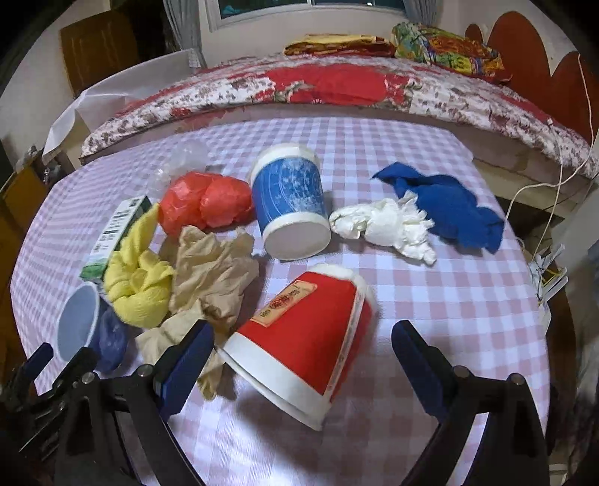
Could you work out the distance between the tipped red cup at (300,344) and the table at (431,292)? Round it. About 0.12 m apart.
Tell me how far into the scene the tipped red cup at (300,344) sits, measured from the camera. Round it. Close to 0.10 m.
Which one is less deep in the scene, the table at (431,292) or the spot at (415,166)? The table at (431,292).
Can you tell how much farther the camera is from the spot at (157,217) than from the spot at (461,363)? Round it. Roughly 0.07 m.
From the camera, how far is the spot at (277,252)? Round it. Roughly 0.18 m.
